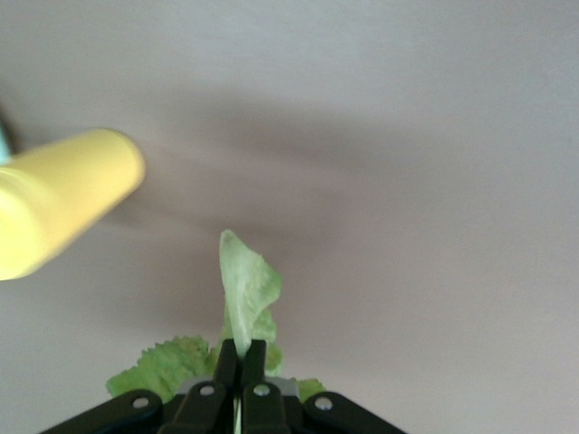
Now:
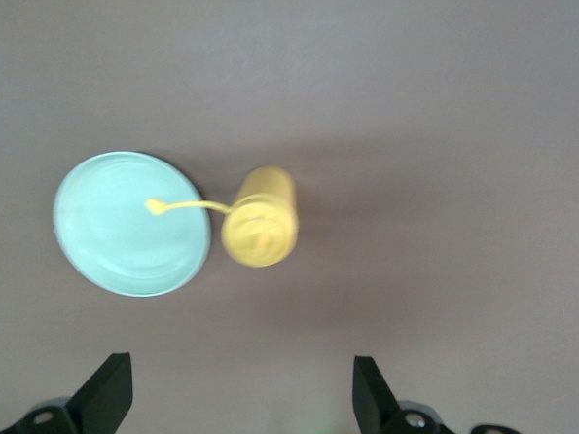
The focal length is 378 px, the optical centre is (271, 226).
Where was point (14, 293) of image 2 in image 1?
out of view
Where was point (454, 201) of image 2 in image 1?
[337, 252]
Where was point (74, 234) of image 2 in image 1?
out of view
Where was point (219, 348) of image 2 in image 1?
[12, 335]
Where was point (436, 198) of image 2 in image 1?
[317, 240]
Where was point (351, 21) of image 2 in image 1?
out of view
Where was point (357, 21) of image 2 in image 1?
out of view
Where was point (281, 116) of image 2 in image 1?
[145, 69]
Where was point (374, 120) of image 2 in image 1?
[265, 118]
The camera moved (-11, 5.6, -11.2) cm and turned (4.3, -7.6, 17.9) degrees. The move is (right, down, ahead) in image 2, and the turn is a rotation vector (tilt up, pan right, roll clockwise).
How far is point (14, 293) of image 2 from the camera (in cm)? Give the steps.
Match in image 1: out of view, so can't triangulate
Depth by eye ≈ 55.6 cm
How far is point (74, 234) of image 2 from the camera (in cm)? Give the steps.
Match in image 1: out of view, so can't triangulate
Depth by eye ≈ 50.2 cm
